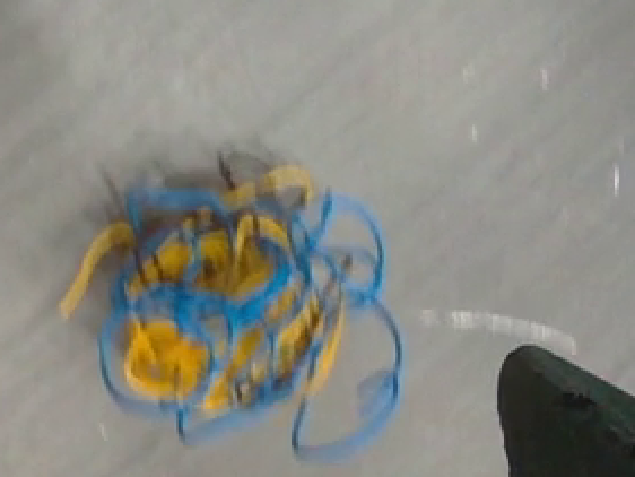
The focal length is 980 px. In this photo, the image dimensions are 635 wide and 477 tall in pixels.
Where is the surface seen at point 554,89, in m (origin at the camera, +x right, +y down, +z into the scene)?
(0.089, -0.057, 0.381)

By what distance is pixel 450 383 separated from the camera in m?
0.406

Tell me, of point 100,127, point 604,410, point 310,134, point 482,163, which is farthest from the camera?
point 482,163

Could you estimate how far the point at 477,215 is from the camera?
385 millimetres

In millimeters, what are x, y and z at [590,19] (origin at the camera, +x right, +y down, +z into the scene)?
(101, -82, 378)

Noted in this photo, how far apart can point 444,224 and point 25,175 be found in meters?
0.160

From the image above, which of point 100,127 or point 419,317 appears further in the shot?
point 419,317

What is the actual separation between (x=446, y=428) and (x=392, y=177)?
4.51 inches

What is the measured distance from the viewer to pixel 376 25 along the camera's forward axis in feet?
1.126

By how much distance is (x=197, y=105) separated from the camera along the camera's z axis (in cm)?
32.6

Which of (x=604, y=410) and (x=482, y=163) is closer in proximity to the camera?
(x=604, y=410)

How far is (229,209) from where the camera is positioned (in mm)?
340

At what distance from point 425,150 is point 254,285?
0.283 feet

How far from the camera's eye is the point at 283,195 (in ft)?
1.146

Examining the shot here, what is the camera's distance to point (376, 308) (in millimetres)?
380

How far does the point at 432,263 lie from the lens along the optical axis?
38.4 centimetres

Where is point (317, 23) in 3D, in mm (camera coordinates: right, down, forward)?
(-1, -73, 334)

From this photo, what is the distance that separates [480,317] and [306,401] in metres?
0.079

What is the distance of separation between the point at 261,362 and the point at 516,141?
0.130 m

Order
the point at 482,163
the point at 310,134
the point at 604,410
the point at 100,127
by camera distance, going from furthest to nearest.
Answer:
1. the point at 482,163
2. the point at 310,134
3. the point at 100,127
4. the point at 604,410

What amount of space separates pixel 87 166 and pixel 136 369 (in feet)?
0.241

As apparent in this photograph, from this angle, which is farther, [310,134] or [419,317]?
[419,317]

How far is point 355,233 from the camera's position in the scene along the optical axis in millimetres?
366
